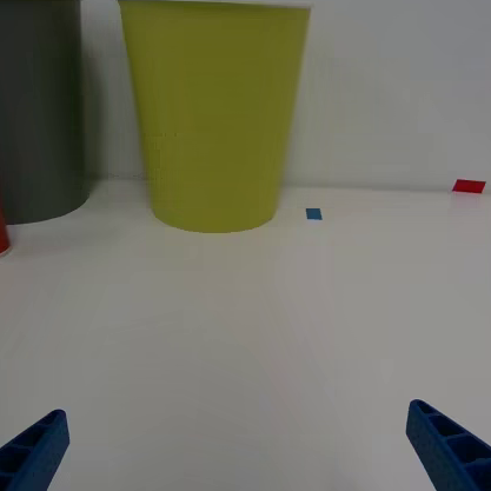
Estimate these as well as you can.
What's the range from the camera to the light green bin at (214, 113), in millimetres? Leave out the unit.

449

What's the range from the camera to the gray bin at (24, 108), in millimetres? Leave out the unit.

470

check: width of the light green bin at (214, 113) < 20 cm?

yes

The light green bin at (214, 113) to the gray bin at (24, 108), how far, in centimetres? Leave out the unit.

19.9

